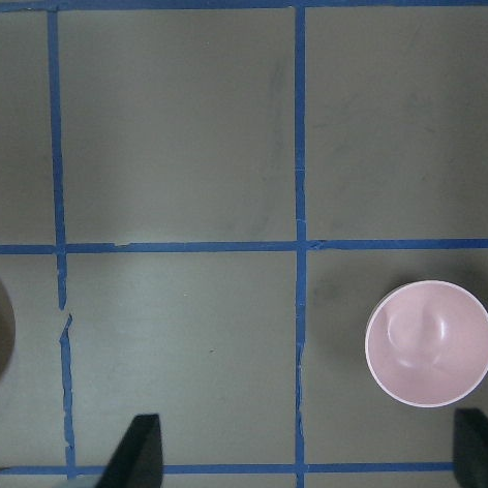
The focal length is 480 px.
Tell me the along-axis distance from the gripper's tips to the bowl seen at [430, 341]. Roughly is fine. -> Approx. 33 cm.
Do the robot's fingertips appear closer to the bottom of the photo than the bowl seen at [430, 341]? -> Yes.
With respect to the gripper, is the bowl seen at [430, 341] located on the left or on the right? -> Right, judging by the image.
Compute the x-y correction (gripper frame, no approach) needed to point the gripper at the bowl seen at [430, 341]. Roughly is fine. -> You'd move 15 cm to the right and 7 cm down.
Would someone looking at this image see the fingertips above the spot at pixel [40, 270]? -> No.
